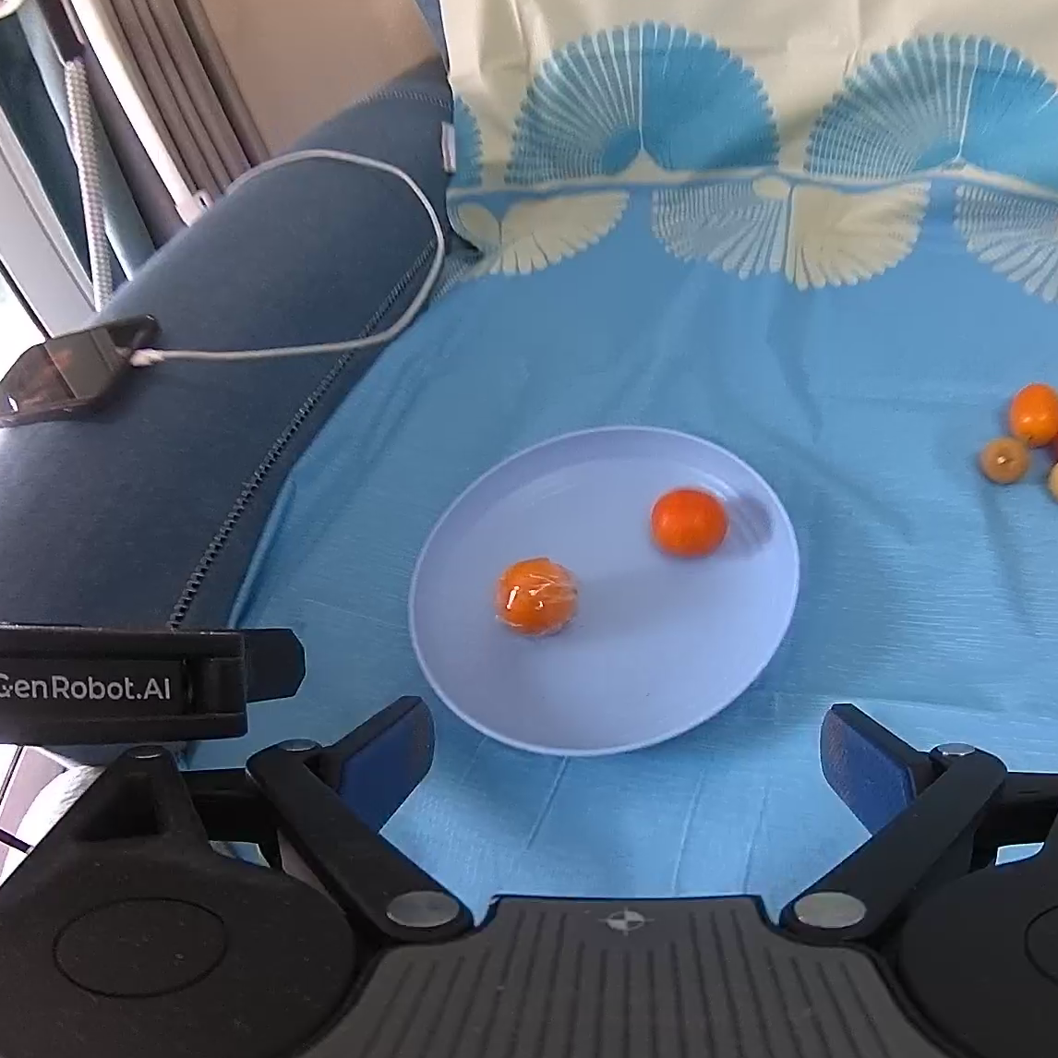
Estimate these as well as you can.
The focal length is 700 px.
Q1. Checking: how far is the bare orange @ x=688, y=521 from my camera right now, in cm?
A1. Around 34.1 cm.

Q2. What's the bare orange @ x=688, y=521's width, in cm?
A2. Around 4.0 cm, I'd say.

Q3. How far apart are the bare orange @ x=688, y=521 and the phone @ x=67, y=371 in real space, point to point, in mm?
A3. About 386 mm apart.

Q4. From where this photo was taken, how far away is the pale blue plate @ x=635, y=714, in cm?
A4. The camera is 30.6 cm from the pale blue plate @ x=635, y=714.

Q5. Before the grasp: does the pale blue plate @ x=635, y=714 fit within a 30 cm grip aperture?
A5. yes

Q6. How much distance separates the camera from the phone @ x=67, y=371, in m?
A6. Somewhere near 0.311 m.

